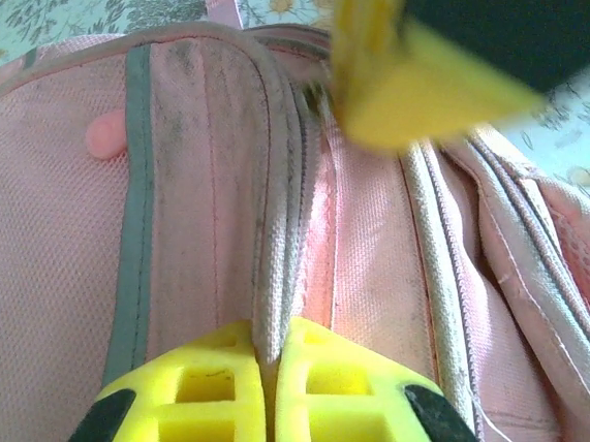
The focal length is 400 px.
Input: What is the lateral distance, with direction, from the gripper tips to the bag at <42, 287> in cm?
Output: 7.0 centimetres left
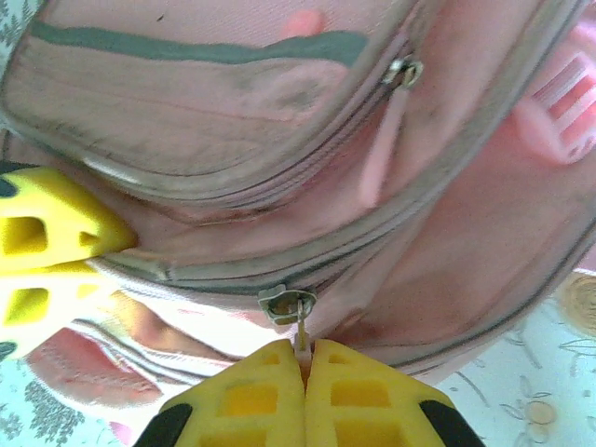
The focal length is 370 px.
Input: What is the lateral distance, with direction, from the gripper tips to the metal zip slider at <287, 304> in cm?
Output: 0.4 centimetres left
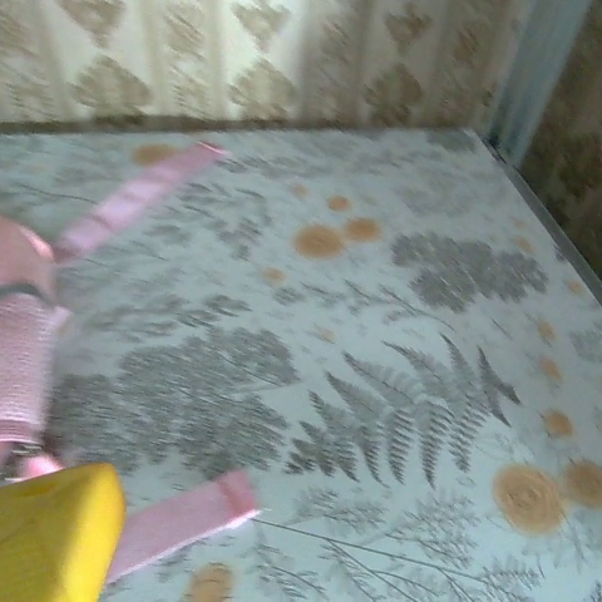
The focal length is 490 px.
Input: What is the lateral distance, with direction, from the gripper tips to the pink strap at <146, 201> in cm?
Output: 17.3 centimetres left
